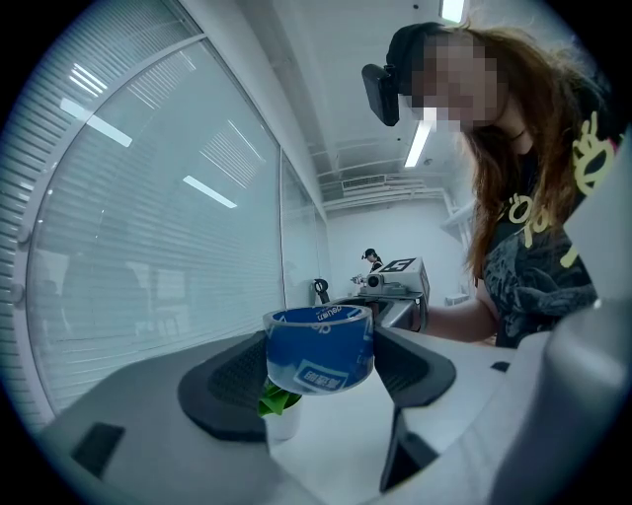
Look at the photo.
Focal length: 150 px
deeper object, the surface at (227, 155) vs the surface at (213, 265): surface at (227, 155)
depth order the surface at (298, 219) vs the surface at (272, 172) - farther: surface at (298, 219)
the surface at (280, 165) distance from viewpoint (metres): 1.195
the surface at (235, 253) range from camera (metres): 0.620
viewer distance to the surface at (429, 221) (metres): 2.986
line length the surface at (272, 172) to the surface at (429, 221) (metres): 3.568
range the surface at (213, 265) to the surface at (298, 219) (metres): 1.132
